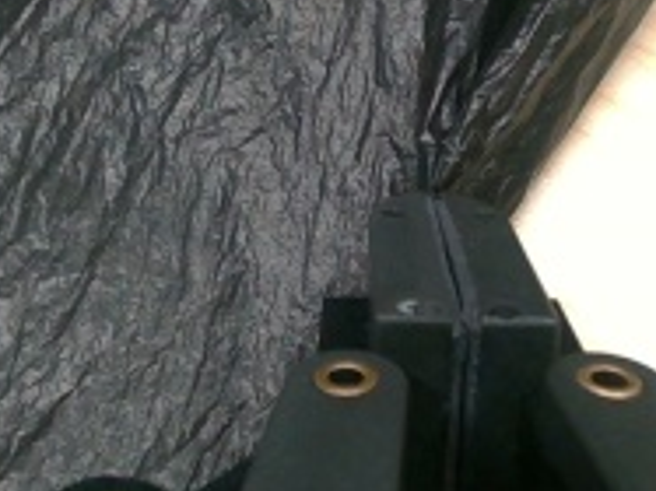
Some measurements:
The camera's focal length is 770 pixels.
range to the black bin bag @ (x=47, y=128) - 13.3 cm
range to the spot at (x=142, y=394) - 11.5 cm
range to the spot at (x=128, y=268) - 12.2 cm
